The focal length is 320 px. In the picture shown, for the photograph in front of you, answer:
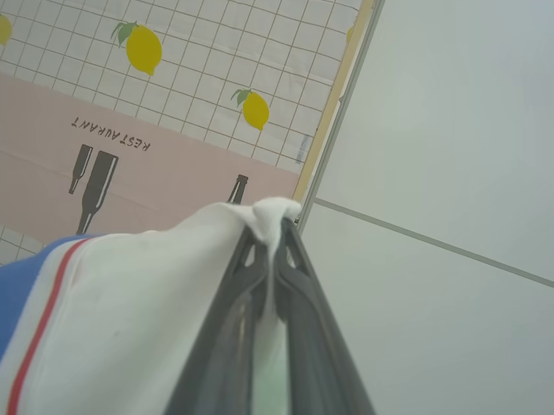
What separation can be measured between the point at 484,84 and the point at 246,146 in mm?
603

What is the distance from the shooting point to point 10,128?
0.65 m

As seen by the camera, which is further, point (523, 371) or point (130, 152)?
point (523, 371)

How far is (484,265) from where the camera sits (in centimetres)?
79.0

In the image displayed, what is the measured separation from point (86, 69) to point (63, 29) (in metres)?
0.11

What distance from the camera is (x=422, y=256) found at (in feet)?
2.60

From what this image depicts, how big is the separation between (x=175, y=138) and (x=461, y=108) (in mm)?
669

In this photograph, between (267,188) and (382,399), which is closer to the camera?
(267,188)

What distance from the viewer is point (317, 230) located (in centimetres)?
80.3

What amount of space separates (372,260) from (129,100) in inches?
25.54

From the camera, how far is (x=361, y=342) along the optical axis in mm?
795

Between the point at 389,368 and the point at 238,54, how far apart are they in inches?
30.59

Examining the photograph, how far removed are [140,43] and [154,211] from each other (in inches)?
13.60

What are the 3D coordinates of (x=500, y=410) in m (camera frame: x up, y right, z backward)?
(-0.474, 0.520, -0.779)

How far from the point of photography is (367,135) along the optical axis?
2.623 feet

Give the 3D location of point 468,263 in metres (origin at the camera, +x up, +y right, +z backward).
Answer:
(-0.132, 0.452, -0.790)

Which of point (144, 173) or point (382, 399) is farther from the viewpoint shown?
point (382, 399)

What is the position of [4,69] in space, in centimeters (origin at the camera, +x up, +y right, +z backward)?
(29.9, -58.8, -64.5)

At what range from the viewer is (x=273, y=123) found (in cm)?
62.0

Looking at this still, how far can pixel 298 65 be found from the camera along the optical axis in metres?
0.62

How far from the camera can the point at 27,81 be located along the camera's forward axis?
2.110 feet
